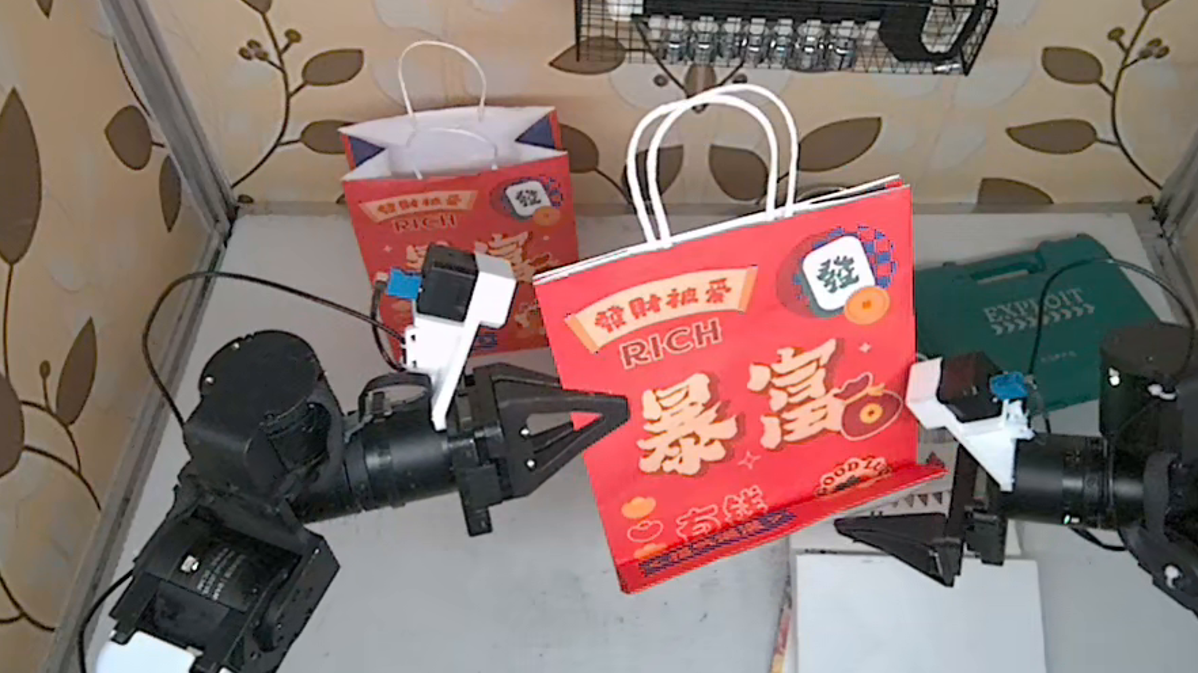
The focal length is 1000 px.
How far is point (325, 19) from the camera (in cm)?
106.3
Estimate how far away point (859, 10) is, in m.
0.869
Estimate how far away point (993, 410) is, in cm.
56.6
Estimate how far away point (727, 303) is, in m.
0.555
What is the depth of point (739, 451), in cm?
61.5
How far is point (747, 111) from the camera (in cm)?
48.4
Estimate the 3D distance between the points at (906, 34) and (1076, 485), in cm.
45.1
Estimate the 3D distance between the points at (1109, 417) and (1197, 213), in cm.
79.9
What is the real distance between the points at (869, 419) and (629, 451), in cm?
15.4
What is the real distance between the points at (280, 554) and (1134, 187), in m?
1.114
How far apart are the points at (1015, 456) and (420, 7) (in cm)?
75.0
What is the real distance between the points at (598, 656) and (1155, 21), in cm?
86.3
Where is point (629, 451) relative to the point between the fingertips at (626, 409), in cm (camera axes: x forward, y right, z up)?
1.2, 0.2, -2.6
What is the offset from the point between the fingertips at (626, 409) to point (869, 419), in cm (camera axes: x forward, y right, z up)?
4.5, 15.1, -1.1
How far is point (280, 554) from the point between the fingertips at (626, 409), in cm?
20.0
